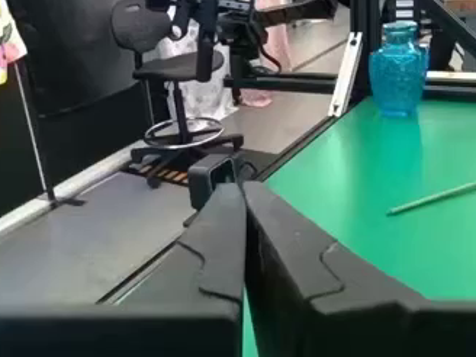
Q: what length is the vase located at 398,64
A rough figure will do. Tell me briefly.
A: The overall length of the vase located at 398,64 works out to 14 centimetres.
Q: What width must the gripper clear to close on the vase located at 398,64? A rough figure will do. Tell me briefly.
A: The width across the vase located at 398,64 works out to 8 centimetres.
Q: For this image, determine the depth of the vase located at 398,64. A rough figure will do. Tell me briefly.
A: Relative to the camera, the vase located at 398,64 sits at a depth of 67 centimetres.
